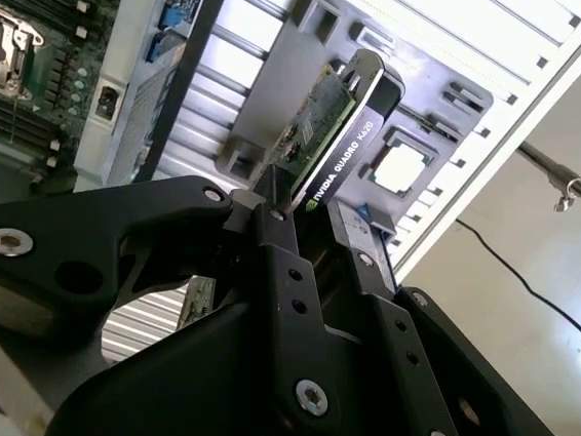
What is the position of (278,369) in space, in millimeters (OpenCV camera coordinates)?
(-2, 24, 64)

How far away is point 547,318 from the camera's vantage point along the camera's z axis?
5.769ft

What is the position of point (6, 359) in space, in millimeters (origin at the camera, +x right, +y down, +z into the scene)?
(-43, 21, 60)

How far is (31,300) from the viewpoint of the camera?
6.0 cm

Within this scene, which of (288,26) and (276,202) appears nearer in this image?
(276,202)

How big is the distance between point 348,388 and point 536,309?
1976mm

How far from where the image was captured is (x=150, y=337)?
0.581m

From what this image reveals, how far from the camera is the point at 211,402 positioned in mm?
62

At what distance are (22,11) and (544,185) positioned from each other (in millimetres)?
1557

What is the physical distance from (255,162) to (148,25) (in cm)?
19.9

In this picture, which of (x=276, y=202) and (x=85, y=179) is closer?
(x=276, y=202)

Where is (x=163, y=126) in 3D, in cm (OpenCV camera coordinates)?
(-12.5, -9.0, 39.7)

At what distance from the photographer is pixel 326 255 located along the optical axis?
0.125 meters

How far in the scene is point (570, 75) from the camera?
39.7 cm

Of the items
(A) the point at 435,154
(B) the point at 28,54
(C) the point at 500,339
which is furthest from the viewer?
(C) the point at 500,339

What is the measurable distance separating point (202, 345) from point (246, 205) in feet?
0.187

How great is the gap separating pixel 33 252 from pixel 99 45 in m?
0.356

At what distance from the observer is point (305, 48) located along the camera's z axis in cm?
37.7

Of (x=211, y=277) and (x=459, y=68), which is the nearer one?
(x=211, y=277)

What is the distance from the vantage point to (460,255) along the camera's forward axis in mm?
1562

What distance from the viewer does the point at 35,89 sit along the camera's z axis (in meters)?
0.373

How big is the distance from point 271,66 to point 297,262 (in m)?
0.329

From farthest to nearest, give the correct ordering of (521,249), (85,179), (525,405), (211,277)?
(521,249)
(85,179)
(211,277)
(525,405)
